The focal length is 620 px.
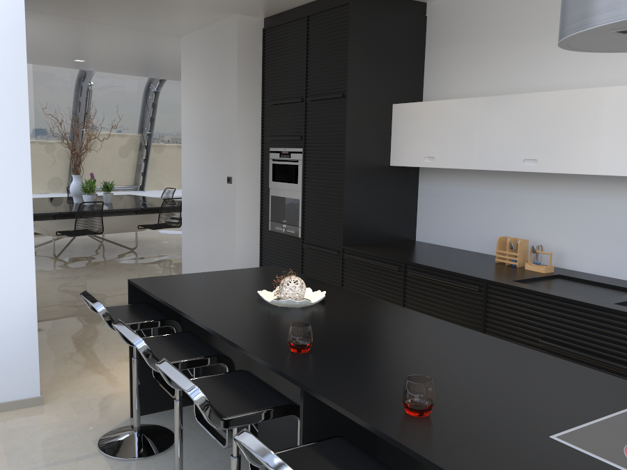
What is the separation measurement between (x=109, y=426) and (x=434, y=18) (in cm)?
405

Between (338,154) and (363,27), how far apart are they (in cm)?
102

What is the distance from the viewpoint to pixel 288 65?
5.70 m

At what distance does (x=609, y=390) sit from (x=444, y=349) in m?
0.60

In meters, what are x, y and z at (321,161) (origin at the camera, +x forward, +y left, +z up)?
(5.34, -0.07, 0.63)

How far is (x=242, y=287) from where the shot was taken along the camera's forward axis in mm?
3469

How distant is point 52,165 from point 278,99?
7434 millimetres

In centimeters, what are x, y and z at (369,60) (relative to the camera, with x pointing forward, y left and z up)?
(504, -45, 142)

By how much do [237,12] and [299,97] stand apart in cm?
106

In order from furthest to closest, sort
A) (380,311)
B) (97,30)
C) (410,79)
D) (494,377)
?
1. (97,30)
2. (410,79)
3. (380,311)
4. (494,377)

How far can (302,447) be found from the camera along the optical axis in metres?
1.84

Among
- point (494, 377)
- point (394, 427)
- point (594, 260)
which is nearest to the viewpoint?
point (394, 427)

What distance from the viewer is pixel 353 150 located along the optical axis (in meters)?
5.07

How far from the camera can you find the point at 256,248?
6.30 metres

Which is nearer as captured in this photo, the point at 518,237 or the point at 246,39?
the point at 518,237

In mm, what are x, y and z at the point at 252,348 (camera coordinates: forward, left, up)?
(2391, 237, -442)

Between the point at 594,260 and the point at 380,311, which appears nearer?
the point at 380,311

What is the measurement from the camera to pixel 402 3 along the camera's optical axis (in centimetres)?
517

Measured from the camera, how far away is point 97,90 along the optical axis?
38.8ft

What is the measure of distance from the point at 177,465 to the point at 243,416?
0.96m

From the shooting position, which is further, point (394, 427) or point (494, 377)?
point (494, 377)

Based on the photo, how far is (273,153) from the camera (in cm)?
598

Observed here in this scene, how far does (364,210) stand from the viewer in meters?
5.21
